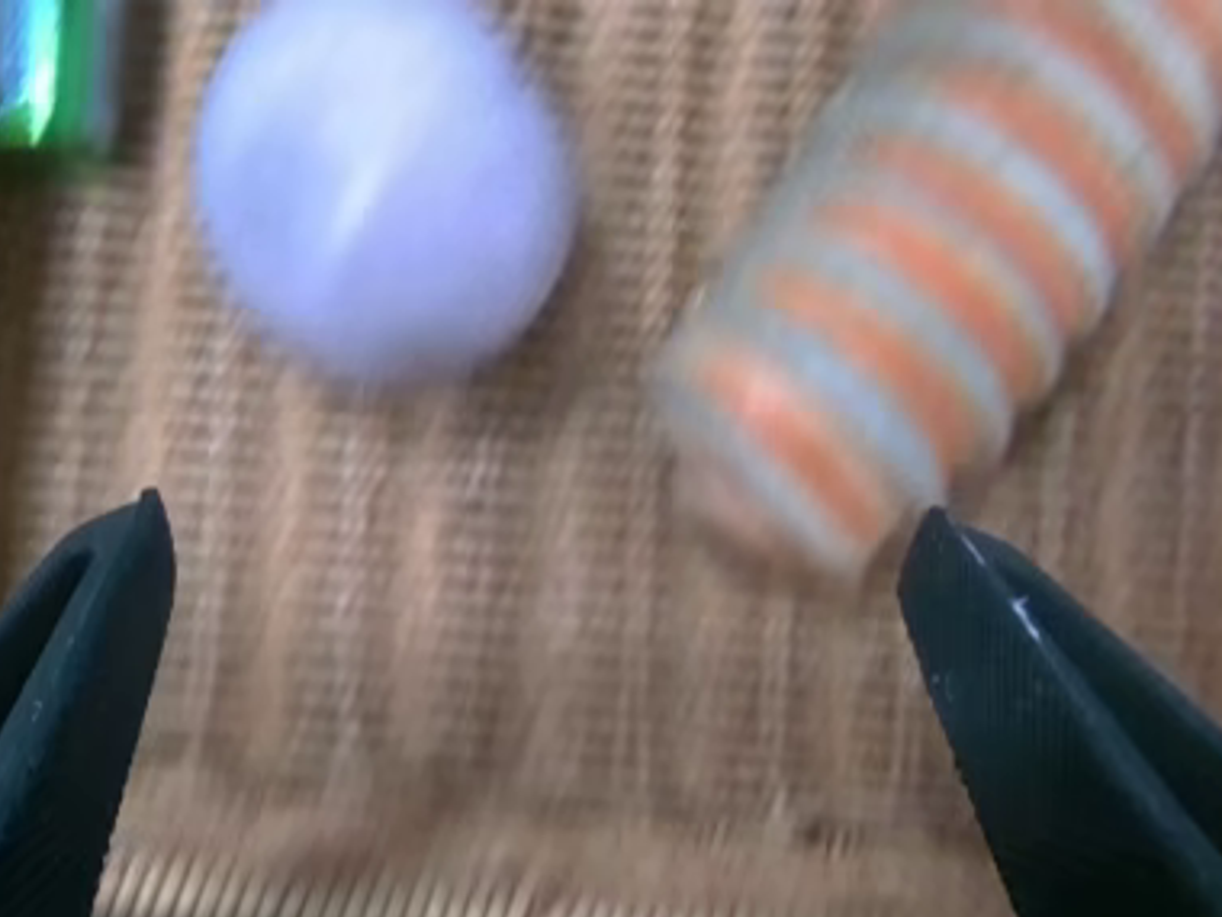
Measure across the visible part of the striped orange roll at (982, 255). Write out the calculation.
Actual size ~ 6.4 cm
Opposite edges: (807, 139), (1091, 328)
Apparent size = sqrt((1091 - 807)**2 + (328 - 139)**2) = 341 px
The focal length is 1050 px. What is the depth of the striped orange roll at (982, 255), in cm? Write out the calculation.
Depth = focal length * actual size / apparent size = 1050 * 6.4 / 341 = 19.7 cm
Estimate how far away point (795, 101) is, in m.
0.22
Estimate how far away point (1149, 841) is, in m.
0.08
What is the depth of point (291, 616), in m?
0.21
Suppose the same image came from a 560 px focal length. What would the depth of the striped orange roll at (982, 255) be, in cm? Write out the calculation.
Depth = focal length * actual size / apparent size = 560 * 6.4 / 341 = 10.5 cm
